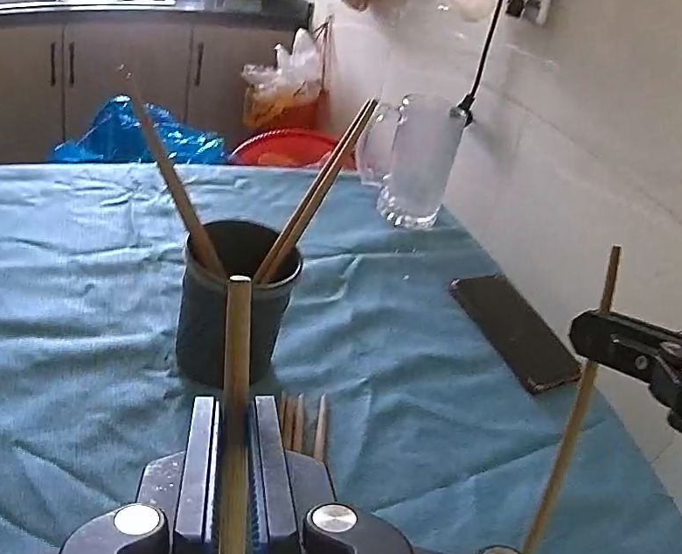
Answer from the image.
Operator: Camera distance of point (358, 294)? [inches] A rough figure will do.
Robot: 21 inches
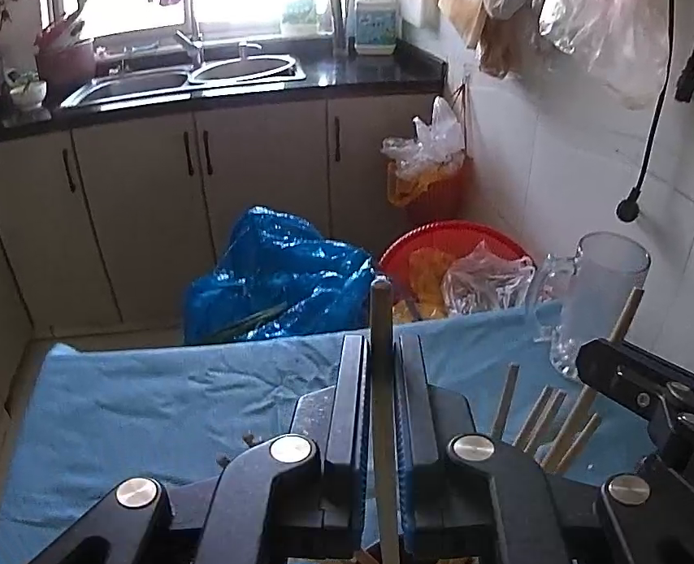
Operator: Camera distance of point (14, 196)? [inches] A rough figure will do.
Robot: 50 inches
